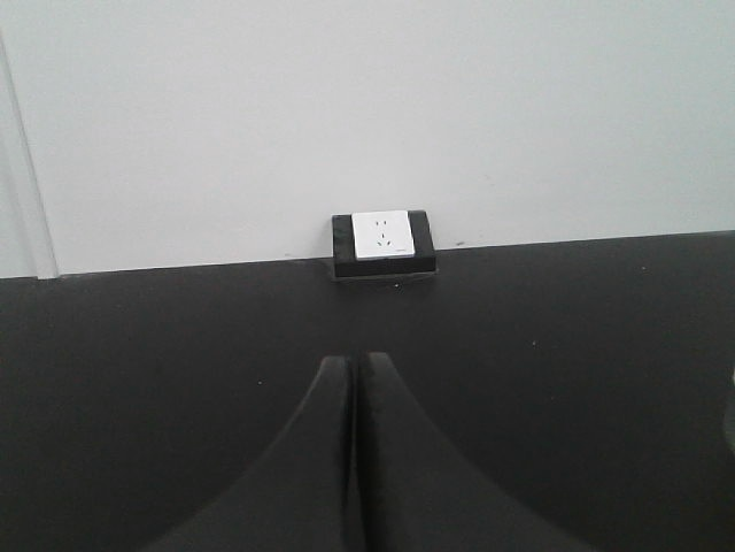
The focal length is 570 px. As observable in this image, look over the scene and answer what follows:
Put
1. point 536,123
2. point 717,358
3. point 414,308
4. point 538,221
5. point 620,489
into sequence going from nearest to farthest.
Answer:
point 620,489 → point 717,358 → point 414,308 → point 536,123 → point 538,221

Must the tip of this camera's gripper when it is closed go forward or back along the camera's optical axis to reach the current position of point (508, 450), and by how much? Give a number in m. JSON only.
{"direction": "forward", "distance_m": 0.340}

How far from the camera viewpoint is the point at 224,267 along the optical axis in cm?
86.3

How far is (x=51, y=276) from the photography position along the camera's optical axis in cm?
85.3

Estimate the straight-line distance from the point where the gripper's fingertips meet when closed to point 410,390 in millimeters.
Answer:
440

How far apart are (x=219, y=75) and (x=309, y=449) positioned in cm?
77.1

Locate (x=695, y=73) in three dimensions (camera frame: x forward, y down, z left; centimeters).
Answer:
(82.7, -25.7, -49.2)

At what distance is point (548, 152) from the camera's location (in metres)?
0.85

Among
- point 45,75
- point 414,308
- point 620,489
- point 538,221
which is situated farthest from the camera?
point 538,221

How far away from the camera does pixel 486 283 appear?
76.7cm

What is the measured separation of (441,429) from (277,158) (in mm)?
486

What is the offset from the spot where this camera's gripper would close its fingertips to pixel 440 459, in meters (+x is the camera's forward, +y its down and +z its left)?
(-0.043, -0.002, -0.011)

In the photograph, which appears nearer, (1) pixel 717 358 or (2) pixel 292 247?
(1) pixel 717 358

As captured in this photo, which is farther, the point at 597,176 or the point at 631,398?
the point at 597,176

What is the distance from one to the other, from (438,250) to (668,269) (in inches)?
12.64

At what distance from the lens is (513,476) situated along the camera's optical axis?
0.43 metres

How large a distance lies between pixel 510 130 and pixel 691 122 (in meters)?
0.28

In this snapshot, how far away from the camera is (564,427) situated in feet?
1.59

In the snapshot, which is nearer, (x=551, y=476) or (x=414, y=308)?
(x=551, y=476)

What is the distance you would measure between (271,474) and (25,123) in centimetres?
86.1

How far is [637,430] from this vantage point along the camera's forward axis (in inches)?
18.80

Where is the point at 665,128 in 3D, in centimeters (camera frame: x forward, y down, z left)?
(85.4, -18.3, -46.3)

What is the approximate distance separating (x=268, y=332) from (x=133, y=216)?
32.6 cm

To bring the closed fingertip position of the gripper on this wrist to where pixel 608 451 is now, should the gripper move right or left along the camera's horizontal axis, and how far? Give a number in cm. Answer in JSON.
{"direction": "right", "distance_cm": 20.0}

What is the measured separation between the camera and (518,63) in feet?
2.64

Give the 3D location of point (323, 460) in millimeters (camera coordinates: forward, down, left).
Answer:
(77, 28, 4)

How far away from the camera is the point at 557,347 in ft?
1.98
